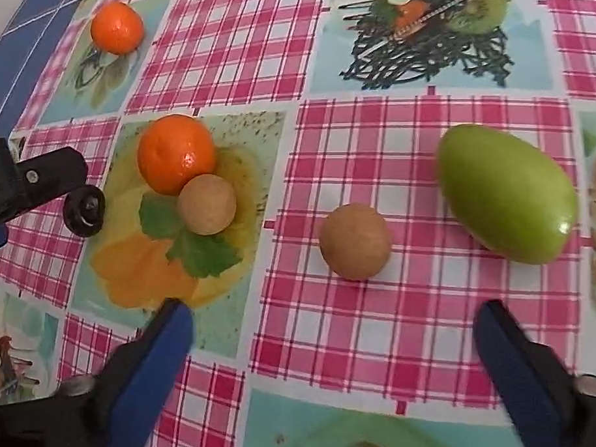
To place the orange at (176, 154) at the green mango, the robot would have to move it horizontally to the right in the image.
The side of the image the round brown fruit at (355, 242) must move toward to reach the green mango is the right.
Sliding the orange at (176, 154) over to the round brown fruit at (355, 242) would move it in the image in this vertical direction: down.
